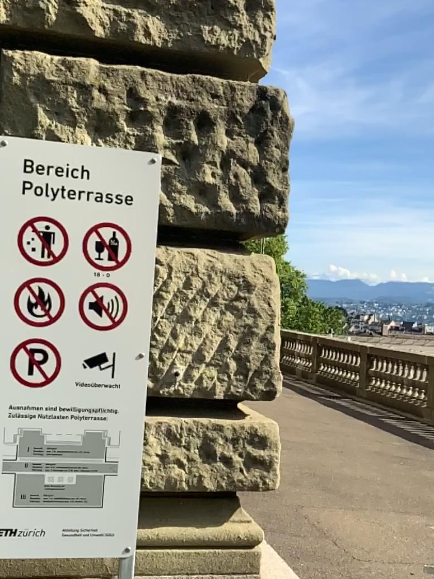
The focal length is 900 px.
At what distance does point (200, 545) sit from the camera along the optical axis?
2681mm

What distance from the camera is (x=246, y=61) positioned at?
265 cm

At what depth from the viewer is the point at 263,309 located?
9.21ft

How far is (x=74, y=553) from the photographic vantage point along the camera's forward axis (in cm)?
237
